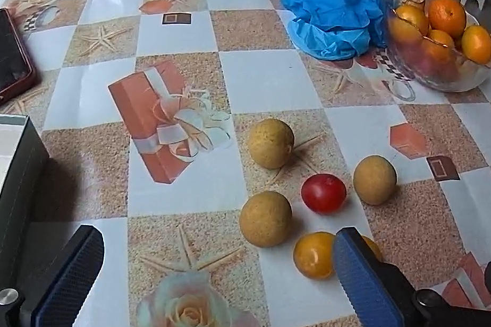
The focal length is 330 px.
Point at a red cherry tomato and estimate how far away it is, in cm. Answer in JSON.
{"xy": [323, 193], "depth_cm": 15.5}
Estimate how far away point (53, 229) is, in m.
0.15
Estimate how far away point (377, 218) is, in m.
0.16
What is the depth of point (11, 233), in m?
0.14
